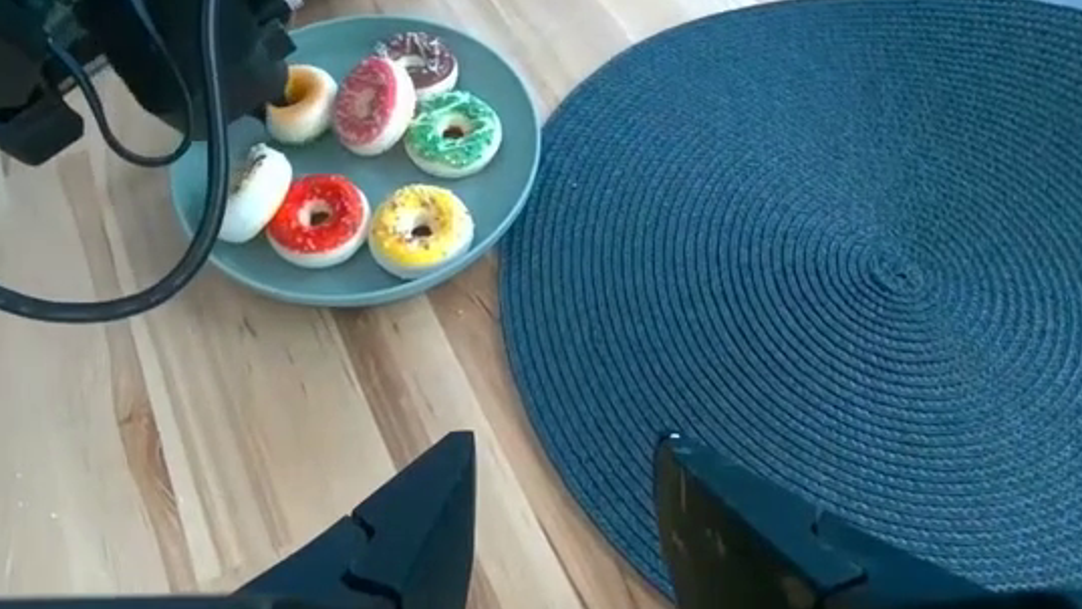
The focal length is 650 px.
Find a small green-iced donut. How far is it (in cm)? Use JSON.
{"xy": [454, 130], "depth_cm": 34.5}
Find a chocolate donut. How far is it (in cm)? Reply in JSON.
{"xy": [414, 49], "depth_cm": 35.9}
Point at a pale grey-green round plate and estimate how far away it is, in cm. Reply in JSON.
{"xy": [333, 43], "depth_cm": 37.0}
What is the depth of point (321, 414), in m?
0.285
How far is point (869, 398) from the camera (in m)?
0.282
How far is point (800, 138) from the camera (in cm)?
34.7
